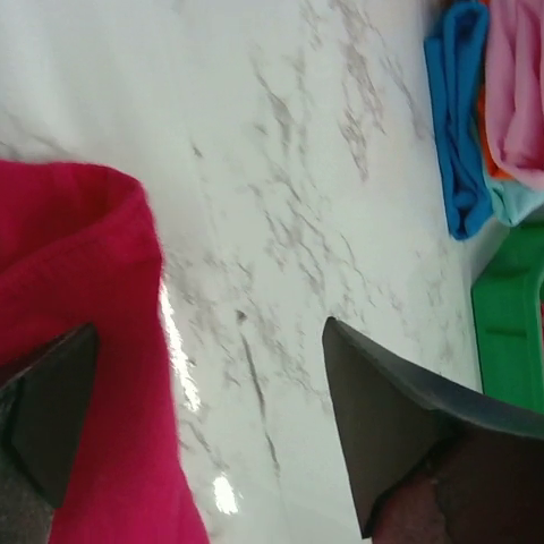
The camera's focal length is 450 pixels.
Would a small pan to the left move the red cloth @ <20, 254> closer to the edge of the picture? No
Reading the photo left to right like a line of English text, do you come to the green tray @ <527, 274> after or before the photo's centre? After
